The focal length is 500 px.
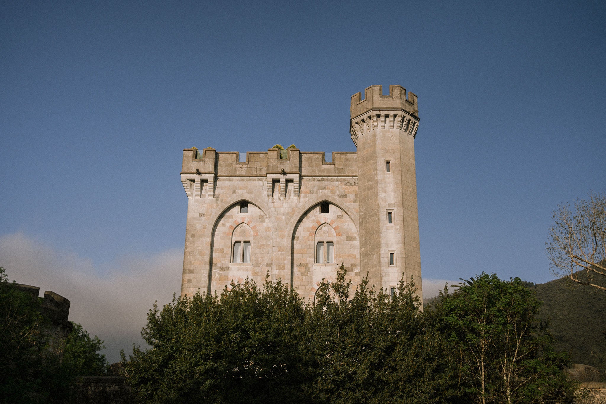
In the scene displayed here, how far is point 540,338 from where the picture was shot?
2412 centimetres

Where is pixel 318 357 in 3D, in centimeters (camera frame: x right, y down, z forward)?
(66, 651, 2086)

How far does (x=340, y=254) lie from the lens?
101ft

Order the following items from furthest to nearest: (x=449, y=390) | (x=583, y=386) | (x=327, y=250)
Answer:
(x=327, y=250), (x=583, y=386), (x=449, y=390)

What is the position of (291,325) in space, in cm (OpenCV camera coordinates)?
(-51, 555, 2242)

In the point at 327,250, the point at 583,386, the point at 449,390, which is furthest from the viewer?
the point at 327,250

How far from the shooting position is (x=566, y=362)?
80.3 ft

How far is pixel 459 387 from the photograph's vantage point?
2214cm

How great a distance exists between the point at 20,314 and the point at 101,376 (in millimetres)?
4798

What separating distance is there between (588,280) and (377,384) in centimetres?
1503

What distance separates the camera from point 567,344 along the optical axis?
54.0m

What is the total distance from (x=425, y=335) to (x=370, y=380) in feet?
12.2

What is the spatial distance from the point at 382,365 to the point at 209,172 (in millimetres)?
16884

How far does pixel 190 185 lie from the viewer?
106 feet

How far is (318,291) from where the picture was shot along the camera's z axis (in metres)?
30.0

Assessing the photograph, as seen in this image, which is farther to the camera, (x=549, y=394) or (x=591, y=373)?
(x=591, y=373)

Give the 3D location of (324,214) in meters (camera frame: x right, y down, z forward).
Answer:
(1.39, 0.79, 31.92)

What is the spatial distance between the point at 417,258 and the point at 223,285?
1167cm

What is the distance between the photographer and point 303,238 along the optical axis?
3130cm

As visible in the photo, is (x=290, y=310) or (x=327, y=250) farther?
(x=327, y=250)

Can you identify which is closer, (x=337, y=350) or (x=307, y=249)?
(x=337, y=350)

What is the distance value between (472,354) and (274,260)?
1240cm

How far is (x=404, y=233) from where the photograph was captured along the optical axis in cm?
2886
